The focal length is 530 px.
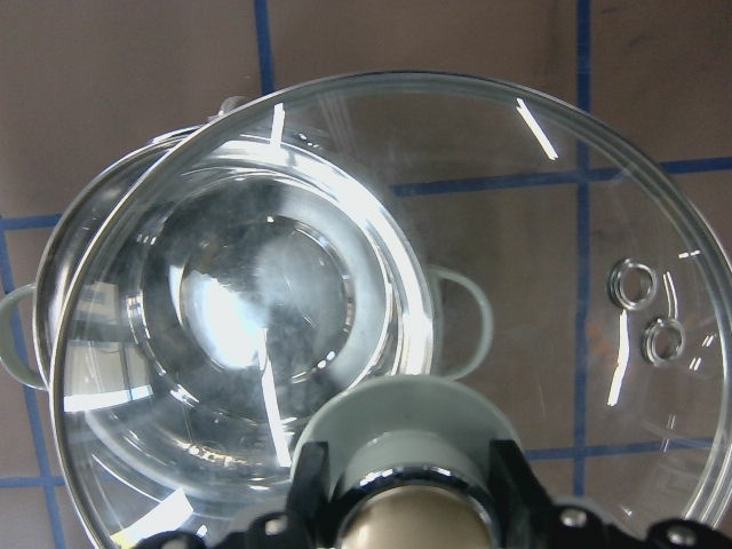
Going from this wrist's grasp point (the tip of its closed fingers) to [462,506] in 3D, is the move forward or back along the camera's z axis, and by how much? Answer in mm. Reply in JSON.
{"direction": "back", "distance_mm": 30}

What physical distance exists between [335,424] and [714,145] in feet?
1.317

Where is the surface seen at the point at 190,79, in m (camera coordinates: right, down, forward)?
(-0.143, -0.150, 0.414)

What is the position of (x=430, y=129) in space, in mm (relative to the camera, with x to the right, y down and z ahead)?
(45, -110, 410)

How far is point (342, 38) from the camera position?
0.405 m

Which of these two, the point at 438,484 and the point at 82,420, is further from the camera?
the point at 82,420

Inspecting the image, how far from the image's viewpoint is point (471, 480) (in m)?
0.136

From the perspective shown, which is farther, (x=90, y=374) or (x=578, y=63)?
(x=578, y=63)

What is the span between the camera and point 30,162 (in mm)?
431

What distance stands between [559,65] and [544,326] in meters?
0.206

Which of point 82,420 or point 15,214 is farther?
point 15,214

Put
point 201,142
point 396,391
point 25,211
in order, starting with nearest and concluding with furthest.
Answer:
point 396,391
point 201,142
point 25,211

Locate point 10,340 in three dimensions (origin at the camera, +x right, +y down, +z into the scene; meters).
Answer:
(-0.235, 0.045, 0.341)

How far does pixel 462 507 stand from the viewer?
0.427 ft

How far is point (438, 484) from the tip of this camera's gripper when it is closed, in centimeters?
2.9

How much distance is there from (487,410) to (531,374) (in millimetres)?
310

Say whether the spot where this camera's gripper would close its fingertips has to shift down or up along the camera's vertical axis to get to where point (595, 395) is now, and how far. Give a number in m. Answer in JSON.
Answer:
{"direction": "down", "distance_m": 0.046}

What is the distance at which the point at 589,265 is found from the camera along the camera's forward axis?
16.89 inches

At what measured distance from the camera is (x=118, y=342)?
0.223 m

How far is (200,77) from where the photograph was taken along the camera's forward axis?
414 millimetres

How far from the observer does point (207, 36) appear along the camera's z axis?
408 mm

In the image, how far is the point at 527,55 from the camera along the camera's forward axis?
402mm

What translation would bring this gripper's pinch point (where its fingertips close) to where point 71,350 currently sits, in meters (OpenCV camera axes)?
(-0.118, -0.032, 0.028)

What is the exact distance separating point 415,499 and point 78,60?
43.6 centimetres

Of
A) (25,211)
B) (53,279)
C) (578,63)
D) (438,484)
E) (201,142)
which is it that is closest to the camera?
(438,484)

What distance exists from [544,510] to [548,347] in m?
0.346

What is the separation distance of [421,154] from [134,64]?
0.236 meters
